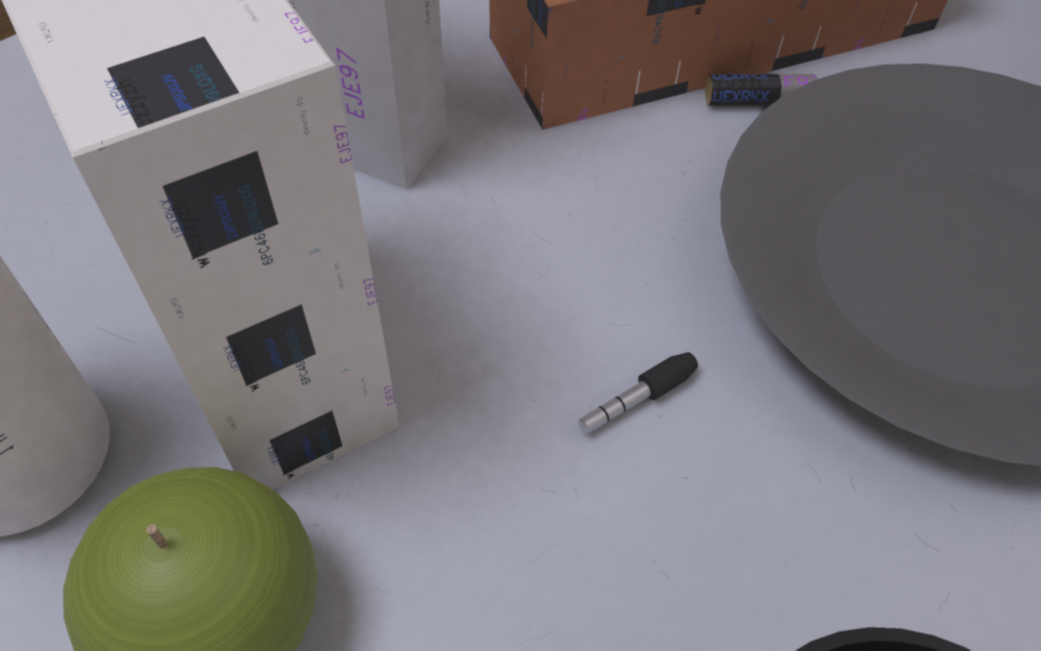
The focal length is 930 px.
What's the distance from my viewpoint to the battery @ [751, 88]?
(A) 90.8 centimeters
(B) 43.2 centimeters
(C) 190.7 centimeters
B
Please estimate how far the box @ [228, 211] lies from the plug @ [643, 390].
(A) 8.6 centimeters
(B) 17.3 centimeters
B
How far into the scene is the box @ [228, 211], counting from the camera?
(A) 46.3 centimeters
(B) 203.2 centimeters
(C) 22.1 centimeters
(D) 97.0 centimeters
C
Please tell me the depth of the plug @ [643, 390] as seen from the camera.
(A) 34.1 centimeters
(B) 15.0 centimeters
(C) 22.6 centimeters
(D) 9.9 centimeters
A
